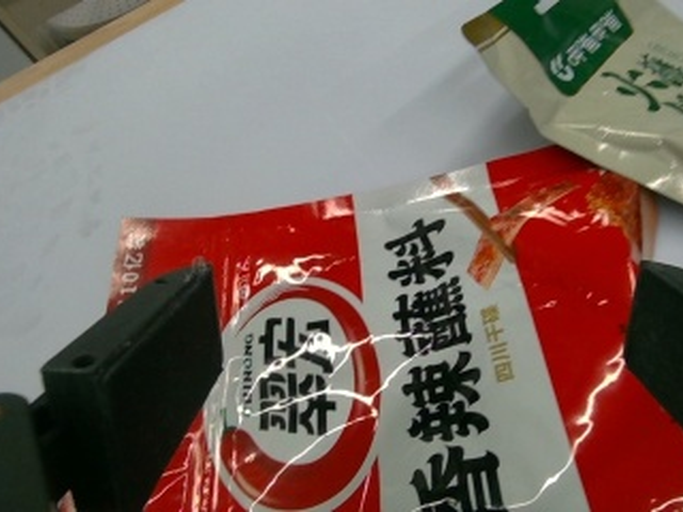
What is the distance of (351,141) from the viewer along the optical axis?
0.235 m

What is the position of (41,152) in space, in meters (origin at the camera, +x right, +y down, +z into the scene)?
(-0.189, -0.066, 0.302)

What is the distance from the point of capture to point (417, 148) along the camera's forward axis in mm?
221

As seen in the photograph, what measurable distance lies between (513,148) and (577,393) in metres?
0.117

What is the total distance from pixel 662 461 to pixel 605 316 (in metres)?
0.041

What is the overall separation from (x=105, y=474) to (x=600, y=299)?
0.443 feet

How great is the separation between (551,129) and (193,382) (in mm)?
155

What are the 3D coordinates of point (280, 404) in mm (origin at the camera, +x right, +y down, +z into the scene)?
(-21, 52, 165)

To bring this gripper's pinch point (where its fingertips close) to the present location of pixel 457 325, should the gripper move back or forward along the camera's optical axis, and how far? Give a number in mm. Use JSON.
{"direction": "forward", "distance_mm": 47}

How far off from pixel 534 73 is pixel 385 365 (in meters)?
0.127

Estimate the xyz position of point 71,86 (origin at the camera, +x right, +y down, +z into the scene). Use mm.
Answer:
(-193, -122, 341)

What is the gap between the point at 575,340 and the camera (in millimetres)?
137

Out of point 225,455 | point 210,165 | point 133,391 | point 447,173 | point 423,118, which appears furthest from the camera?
point 210,165

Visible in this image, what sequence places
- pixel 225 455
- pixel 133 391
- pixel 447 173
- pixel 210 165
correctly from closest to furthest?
1. pixel 133 391
2. pixel 225 455
3. pixel 447 173
4. pixel 210 165

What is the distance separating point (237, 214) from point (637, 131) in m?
0.165

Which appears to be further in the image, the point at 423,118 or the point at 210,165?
the point at 210,165

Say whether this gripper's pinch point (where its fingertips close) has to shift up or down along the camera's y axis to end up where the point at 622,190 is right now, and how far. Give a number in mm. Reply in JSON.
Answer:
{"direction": "up", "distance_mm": 29}

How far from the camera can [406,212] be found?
0.192m

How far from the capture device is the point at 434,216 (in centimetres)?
18.4

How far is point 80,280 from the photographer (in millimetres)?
231

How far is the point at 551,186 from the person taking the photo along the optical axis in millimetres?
168

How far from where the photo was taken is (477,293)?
161 millimetres

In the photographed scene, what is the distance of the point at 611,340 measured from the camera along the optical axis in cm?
13.2

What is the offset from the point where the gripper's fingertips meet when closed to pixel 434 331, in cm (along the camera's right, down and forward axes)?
(1.5, 2.0, 5.1)

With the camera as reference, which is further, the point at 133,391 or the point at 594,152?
the point at 594,152

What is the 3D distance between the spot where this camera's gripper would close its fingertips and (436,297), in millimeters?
60
